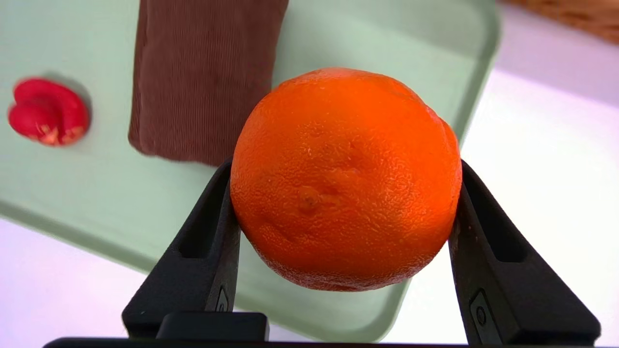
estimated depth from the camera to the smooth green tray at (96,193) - 0.241m.
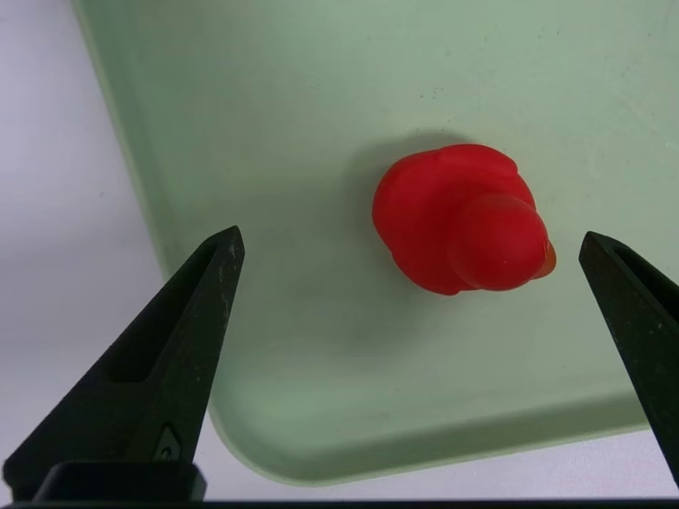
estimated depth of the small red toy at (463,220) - 0.117m.
